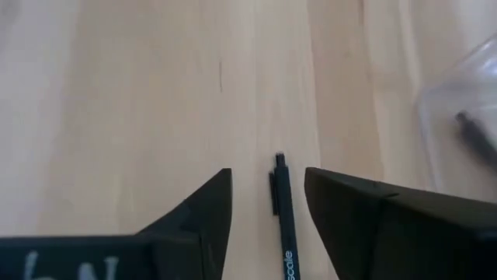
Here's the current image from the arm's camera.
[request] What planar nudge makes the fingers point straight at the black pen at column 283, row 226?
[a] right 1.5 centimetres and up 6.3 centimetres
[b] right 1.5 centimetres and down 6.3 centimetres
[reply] b
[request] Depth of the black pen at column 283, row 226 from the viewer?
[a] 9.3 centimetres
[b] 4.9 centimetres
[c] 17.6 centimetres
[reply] c
